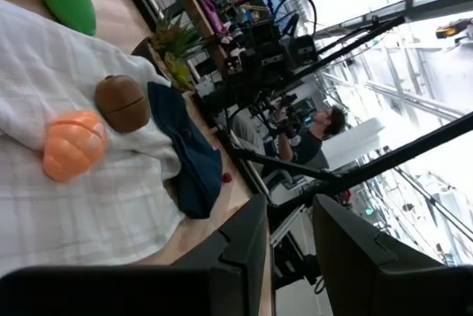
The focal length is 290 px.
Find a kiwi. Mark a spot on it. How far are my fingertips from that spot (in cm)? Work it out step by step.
Where the fingertips would meet: pixel (294, 209), depth ≈ 11.0 cm
Kiwi: pixel (123, 102), depth ≈ 32.2 cm
Forward = object depth - fingertip depth = 32.2 - 11.0 = 21.2 cm
Right of the fingertips ≈ -17.3 cm
Down from the fingertips ≈ -8.3 cm
Total distance = √(forward² + right² + down²) = √(21.2² + (-17.3)² + (-8.3)²) = 28.6 cm
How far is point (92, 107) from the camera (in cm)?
31.0
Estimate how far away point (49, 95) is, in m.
0.255
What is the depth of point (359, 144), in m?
4.359
